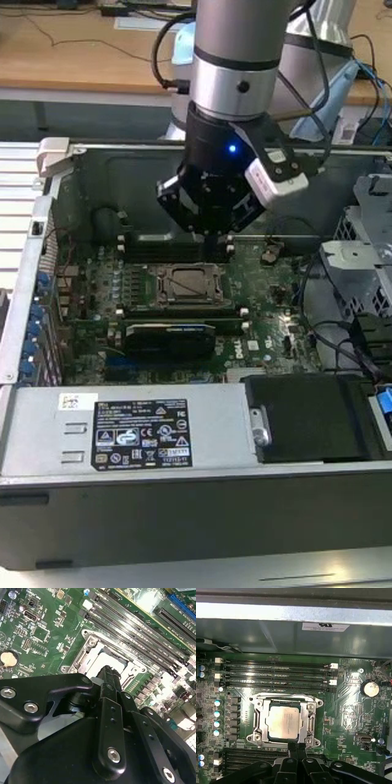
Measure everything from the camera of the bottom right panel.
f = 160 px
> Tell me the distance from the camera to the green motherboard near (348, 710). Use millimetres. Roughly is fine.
225mm.
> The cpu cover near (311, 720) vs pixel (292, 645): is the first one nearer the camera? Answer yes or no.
No.
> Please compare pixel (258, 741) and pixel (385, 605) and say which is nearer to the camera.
Pixel (385, 605).
